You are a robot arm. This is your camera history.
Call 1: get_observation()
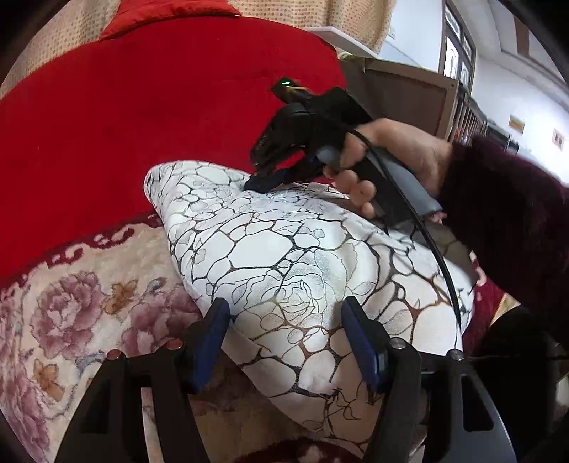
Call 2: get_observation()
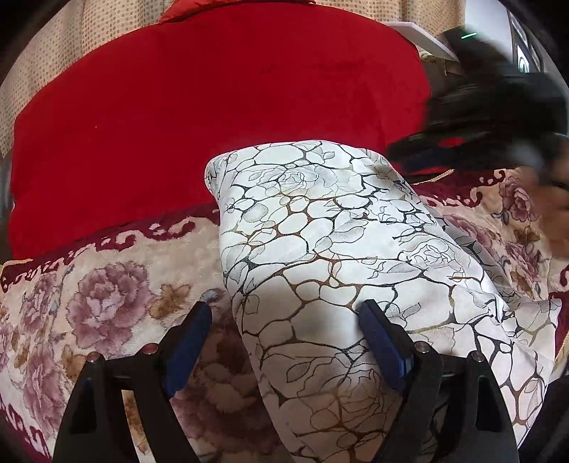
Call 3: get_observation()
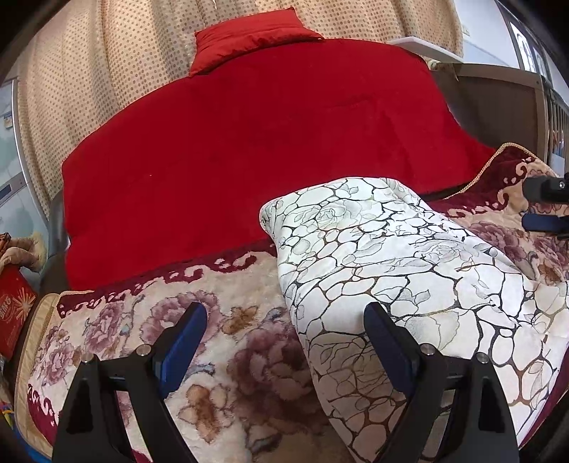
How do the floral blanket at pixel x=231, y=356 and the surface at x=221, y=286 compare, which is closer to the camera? floral blanket at pixel x=231, y=356
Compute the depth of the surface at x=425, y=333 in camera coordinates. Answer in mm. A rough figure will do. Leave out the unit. 103
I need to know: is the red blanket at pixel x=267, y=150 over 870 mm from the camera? no
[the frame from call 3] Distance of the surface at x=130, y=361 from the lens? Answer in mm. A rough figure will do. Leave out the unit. 64
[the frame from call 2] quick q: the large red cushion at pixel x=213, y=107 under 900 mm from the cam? yes
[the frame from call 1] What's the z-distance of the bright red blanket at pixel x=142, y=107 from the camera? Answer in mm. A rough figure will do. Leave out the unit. 330
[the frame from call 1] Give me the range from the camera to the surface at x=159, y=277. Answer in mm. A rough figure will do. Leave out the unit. 229
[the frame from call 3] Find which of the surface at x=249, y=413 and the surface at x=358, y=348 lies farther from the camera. surface at x=249, y=413
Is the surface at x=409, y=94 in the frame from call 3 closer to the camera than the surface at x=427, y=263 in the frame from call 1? no
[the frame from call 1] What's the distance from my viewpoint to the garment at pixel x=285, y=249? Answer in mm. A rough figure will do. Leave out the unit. 141
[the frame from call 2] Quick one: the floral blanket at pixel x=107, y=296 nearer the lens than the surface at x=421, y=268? no
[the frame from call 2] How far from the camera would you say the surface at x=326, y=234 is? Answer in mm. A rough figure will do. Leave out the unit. 152
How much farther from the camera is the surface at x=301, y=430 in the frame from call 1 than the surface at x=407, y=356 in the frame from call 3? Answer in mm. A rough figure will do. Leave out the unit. 57
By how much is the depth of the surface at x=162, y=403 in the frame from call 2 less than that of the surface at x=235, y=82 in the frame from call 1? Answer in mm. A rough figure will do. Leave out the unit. 365
